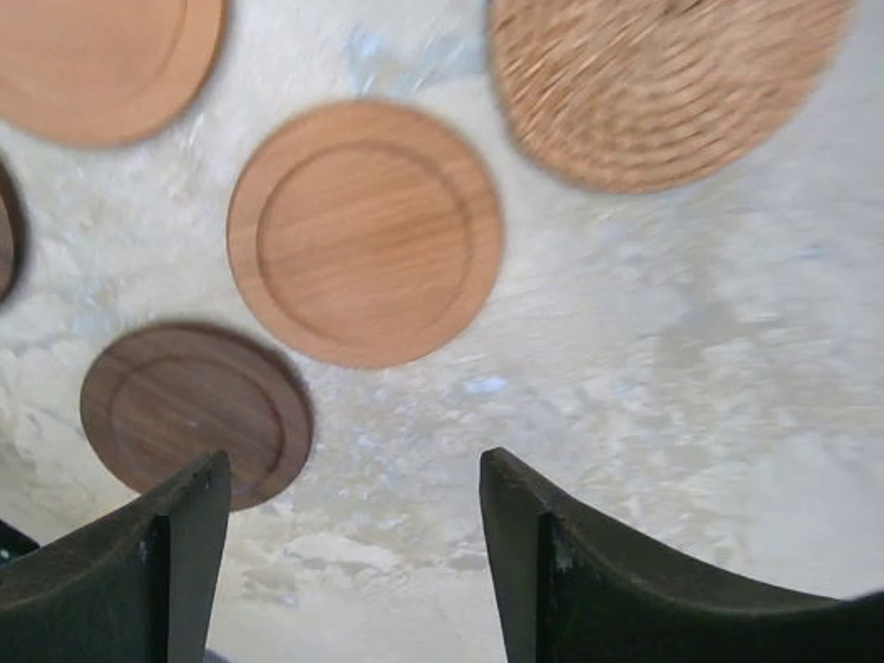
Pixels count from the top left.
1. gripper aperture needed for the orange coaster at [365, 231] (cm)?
8.9 centimetres
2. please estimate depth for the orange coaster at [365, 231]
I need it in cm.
21.2 centimetres
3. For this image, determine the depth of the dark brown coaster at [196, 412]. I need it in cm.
25.7 centimetres
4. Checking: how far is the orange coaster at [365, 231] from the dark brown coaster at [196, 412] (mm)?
99 millimetres
